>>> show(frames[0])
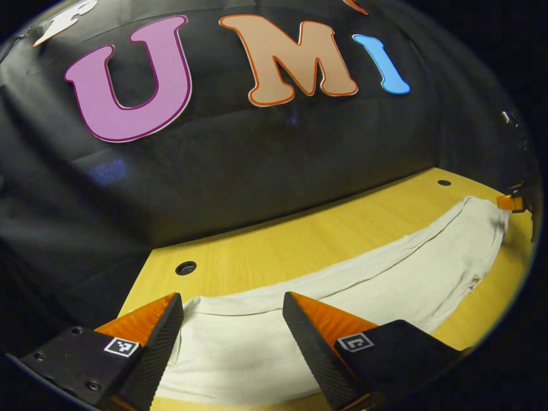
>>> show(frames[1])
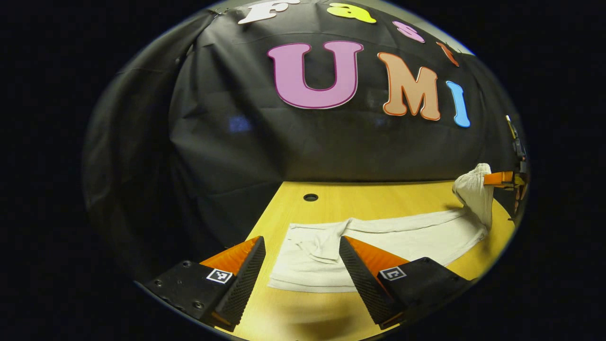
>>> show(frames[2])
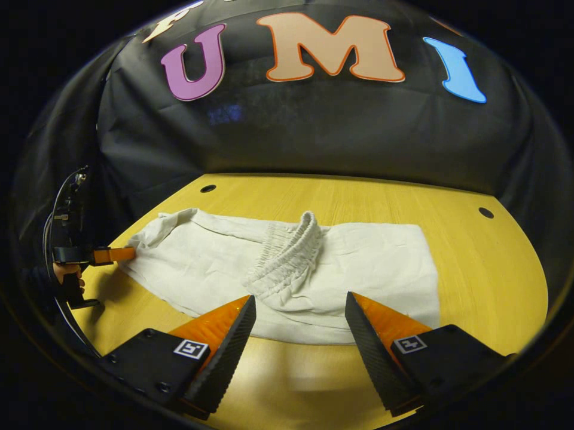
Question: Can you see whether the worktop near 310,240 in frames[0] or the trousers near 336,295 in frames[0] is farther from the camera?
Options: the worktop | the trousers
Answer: the worktop

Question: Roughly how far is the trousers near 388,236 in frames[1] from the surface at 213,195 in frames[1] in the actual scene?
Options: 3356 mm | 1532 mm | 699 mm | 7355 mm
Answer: 699 mm

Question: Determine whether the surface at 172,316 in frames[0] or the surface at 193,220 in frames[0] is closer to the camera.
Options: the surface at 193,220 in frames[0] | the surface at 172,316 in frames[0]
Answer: the surface at 172,316 in frames[0]

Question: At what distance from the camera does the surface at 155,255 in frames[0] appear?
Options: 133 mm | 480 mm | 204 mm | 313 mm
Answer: 480 mm

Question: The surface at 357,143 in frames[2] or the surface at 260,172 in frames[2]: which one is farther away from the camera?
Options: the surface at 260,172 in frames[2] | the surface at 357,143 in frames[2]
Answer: the surface at 260,172 in frames[2]

